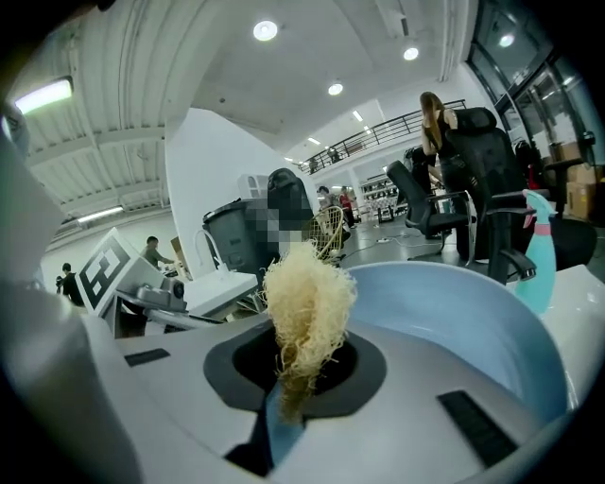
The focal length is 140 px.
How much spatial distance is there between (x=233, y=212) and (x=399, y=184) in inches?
58.14

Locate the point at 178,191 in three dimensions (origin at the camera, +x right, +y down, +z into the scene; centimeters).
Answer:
(-132.5, -52.7, 121.3)

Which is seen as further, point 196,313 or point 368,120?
point 368,120

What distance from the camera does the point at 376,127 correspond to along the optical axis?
13.003ft

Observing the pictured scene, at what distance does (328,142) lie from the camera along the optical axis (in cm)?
537.1

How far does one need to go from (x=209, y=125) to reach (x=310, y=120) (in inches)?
174.07

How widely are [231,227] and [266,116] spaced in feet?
19.673

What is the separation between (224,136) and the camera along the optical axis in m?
2.346

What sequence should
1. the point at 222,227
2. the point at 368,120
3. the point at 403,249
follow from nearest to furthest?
the point at 222,227 → the point at 403,249 → the point at 368,120

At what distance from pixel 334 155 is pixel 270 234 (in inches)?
220.49

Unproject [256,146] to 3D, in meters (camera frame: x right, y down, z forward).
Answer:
(-1.067, -2.265, 2.985)

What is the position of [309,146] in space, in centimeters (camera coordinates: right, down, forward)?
(39.0, -433.9, 586.7)

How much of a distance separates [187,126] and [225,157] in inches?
37.29

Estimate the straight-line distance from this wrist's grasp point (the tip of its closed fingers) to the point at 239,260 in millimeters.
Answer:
1227

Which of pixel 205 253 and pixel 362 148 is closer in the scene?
pixel 205 253

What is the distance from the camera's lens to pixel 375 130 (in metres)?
4.112

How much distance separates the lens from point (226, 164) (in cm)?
235.2

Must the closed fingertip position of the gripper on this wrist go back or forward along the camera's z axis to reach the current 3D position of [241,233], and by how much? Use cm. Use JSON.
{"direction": "forward", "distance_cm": 107.1}

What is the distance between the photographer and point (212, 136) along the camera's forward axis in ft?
6.987

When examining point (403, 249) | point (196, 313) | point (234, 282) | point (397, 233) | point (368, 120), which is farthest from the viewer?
point (368, 120)

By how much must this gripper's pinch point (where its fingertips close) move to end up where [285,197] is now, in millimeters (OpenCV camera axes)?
(-114, -399, 1005)

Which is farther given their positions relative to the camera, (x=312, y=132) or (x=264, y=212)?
(x=312, y=132)

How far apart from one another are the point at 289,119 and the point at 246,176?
4673 mm

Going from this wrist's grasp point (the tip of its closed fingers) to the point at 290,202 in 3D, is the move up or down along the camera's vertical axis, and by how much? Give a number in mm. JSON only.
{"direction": "up", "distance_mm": 353}

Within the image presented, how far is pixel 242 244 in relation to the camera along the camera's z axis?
46.49 inches

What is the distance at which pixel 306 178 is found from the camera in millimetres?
4315

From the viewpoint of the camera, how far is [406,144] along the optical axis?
3.611m
